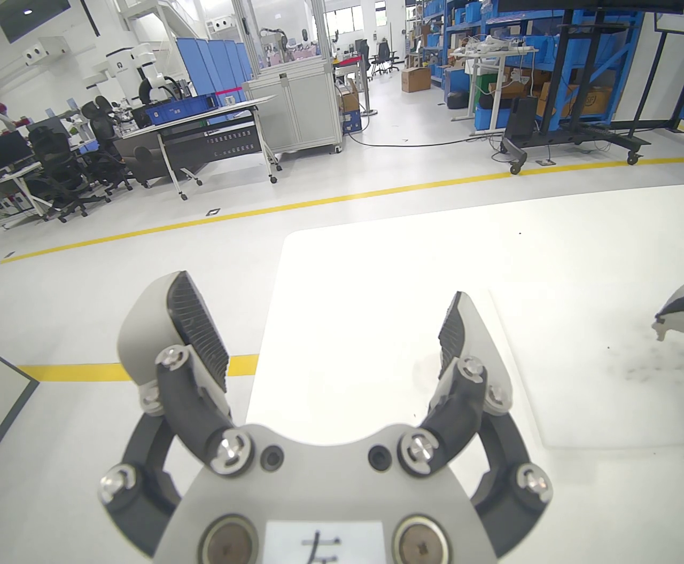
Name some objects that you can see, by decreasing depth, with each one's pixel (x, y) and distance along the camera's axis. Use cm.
cardboard box: [413, 79]; 452.8 cm
black office chair: [105, 165]; 343.9 cm
blue plastic bin: [460, 13]; 341.2 cm
blue plastic bin: [351, 123]; 330.3 cm
cardboard box: [348, 101]; 313.8 cm
blue plastic bin: [473, 9]; 298.8 cm
blue plastic bin: [482, 118]; 262.6 cm
white folding table: [476, 59]; 259.5 cm
blue plastic bin: [166, 112]; 231.0 cm
cardboard box: [597, 98]; 202.4 cm
black rolling stand: [576, 132]; 196.7 cm
white folding table: [568, 291]; 32.0 cm

